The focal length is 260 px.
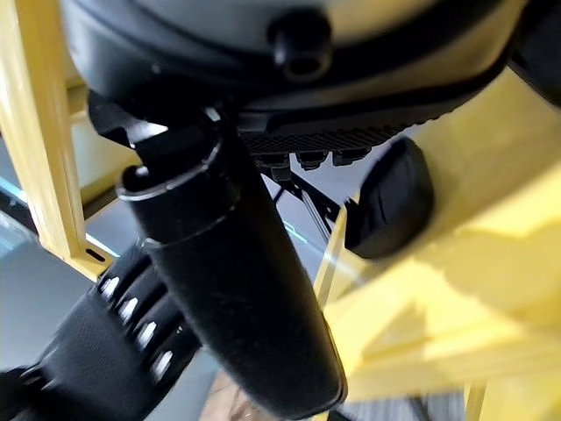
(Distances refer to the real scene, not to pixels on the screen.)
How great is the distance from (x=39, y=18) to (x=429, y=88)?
251 millimetres

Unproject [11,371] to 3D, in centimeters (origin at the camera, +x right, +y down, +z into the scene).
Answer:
(-18.1, 10.4, 17.4)

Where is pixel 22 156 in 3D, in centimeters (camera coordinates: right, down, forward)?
(-27.1, -6.4, 27.7)

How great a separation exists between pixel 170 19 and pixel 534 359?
25.0cm

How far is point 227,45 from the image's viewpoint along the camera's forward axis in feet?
0.154

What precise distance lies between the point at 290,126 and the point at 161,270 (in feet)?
0.149

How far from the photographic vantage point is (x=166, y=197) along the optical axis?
5.2 centimetres

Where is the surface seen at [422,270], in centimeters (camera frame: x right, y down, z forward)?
(13.7, 5.1, 25.6)

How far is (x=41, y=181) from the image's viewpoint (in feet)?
0.966

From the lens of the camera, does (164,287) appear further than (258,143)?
Yes

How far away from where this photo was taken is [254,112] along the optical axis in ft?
0.199

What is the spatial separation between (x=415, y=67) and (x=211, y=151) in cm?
4.5

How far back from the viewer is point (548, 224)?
0.172 metres

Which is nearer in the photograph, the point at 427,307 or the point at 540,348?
the point at 540,348

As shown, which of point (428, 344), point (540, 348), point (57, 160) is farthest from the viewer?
point (57, 160)

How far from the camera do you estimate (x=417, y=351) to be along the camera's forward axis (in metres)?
0.210

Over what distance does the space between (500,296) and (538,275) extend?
0.024m

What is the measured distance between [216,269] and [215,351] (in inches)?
0.93

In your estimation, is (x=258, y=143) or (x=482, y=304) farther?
(x=482, y=304)

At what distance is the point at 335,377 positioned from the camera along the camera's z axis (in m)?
0.078

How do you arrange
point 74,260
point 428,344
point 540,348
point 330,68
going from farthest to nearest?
point 74,260 > point 428,344 > point 540,348 > point 330,68

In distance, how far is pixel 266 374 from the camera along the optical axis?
0.225 feet

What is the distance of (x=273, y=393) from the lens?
0.071 metres
